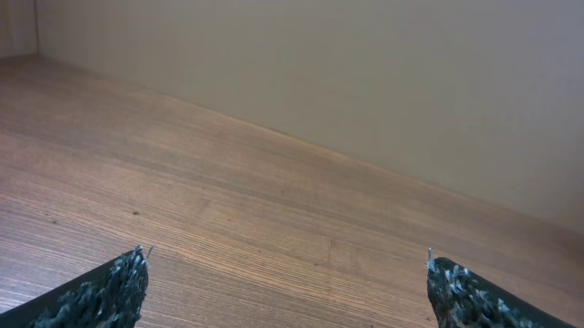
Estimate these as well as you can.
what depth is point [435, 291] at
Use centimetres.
9.3

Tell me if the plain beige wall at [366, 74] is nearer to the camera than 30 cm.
No

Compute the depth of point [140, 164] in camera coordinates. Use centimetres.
39.5

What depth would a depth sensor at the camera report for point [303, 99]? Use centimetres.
59.4

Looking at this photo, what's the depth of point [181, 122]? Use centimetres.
53.2

